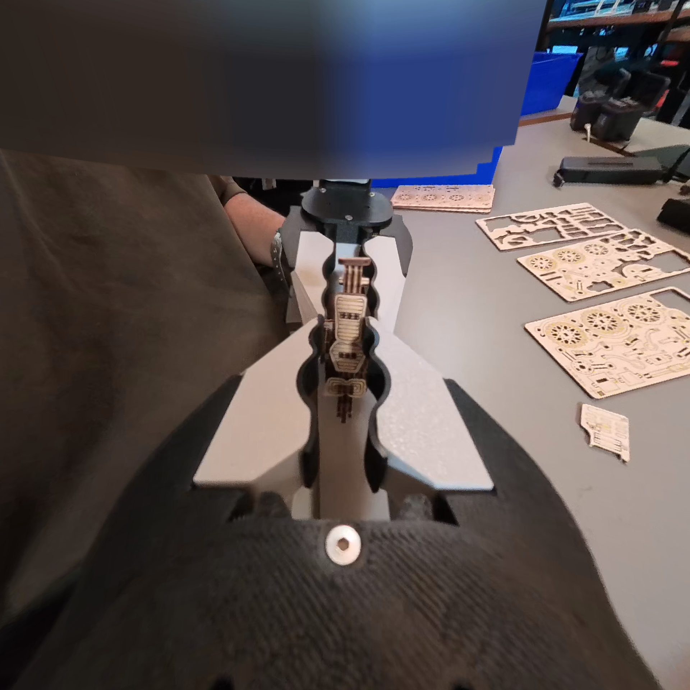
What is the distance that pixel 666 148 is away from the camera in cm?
52.8

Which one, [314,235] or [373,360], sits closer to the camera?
[373,360]

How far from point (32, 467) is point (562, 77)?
3.768ft

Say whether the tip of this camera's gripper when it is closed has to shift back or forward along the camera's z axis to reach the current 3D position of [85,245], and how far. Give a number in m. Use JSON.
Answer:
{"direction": "forward", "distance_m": 0.027}

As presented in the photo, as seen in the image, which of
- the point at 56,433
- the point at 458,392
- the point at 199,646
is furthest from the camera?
the point at 56,433

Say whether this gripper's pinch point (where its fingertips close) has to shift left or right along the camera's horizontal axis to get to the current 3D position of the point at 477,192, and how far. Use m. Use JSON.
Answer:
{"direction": "right", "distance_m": 0.226}

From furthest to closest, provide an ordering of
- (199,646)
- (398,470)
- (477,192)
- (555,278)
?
(477,192) > (555,278) > (398,470) > (199,646)

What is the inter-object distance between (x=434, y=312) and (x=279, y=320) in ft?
0.58

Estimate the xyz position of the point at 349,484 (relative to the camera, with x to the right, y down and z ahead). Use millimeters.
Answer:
(3, 103, 213)

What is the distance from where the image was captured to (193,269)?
25.3 centimetres

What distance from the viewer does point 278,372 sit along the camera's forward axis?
95 mm

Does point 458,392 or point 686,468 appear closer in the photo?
point 458,392

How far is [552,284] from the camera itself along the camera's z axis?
1.068 ft

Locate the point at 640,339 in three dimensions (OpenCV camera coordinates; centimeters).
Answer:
(26.8, -0.5, 26.2)

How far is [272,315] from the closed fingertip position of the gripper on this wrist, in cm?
19.2

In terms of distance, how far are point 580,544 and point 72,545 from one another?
9.04 inches

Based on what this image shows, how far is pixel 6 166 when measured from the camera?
0.501 ft

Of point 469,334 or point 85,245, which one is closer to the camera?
point 85,245

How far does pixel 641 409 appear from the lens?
222 millimetres

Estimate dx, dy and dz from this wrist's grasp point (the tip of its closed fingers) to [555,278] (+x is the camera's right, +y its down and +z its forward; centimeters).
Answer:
(24.1, -6.2, 17.9)

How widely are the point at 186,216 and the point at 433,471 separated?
0.932 ft

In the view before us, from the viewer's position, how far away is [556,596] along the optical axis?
45 mm

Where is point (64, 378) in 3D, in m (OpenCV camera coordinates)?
(-0.153, 0.018, 0.158)

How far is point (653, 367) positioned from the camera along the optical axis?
242 mm

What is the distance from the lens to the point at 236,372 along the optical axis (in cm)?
25.9

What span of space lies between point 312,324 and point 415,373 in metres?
0.05

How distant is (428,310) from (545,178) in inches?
16.19
